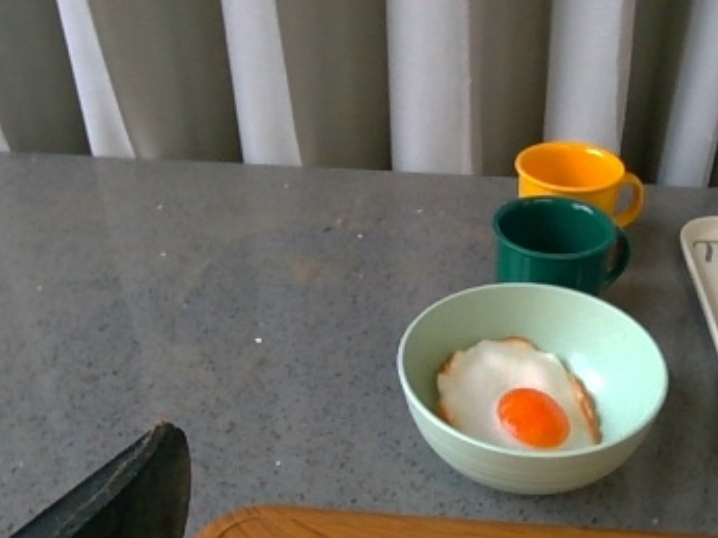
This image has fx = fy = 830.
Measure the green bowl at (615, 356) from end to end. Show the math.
Real size ≈ 12.2 cm
Opposite edges: (403, 388), (665, 388)
Size in pixels = 665 − 403 = 262 px
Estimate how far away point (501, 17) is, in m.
0.637
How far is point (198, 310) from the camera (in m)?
0.530
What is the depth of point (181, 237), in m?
0.611
